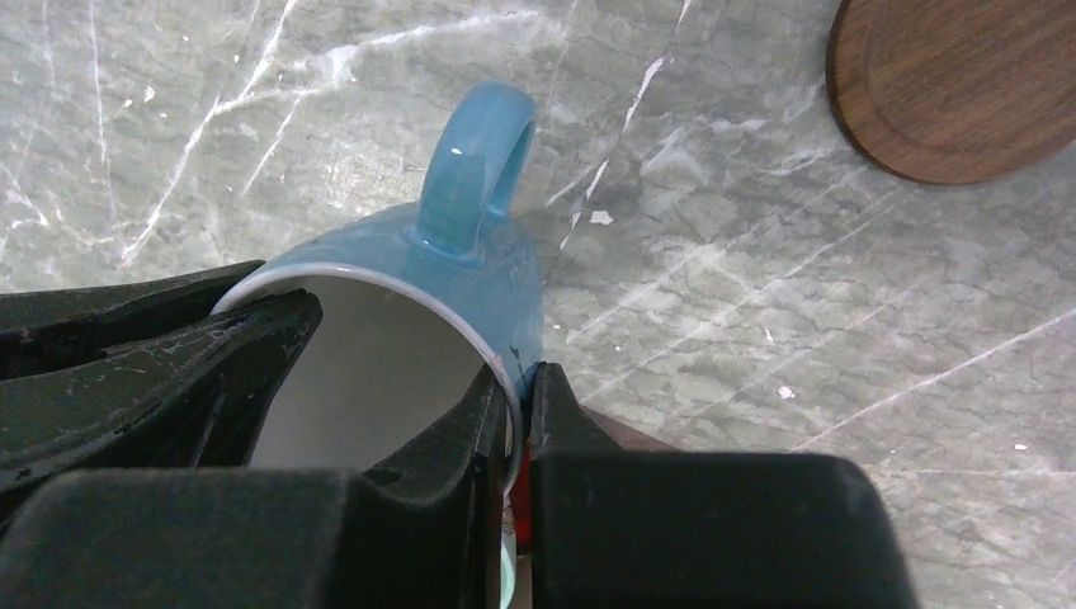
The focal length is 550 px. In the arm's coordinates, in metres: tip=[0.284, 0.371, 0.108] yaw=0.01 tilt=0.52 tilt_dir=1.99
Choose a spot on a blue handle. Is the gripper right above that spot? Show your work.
Blue handle: pixel (484, 146)
Spot straight below the gripper: (585, 261)
Error right in the image ≈ -0.004 m
Error up in the image ≈ 0.060 m
Image right, in the arm's axes = (cos(yaw), sin(yaw)) = (cos(0.01), sin(0.01)) = (1.000, 0.010)
Image up, in the arm's axes = (-sin(yaw), cos(yaw)) = (-0.010, 1.000)
Move = error right · image right + error up · image up = -0.004 · (1.000, 0.010) + 0.060 · (-0.010, 1.000) = (-0.005, 0.060) m
Target = tip + move = (0.284, 0.371) + (-0.005, 0.060) = (0.279, 0.431) m
Length of the move = √((-0.005)² + 0.060²) = 0.060 m
Lined up (within 0.02 m)? 0.060 ≥ 0.02, so no
